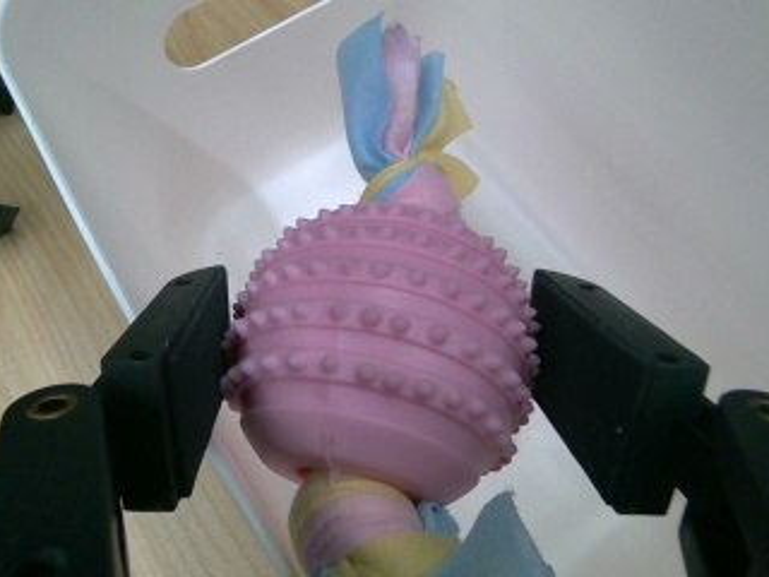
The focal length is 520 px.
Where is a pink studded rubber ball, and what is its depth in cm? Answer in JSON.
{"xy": [380, 342], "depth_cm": 7.8}
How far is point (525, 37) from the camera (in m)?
0.22
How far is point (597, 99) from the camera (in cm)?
20.5
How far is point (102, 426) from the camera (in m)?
0.06
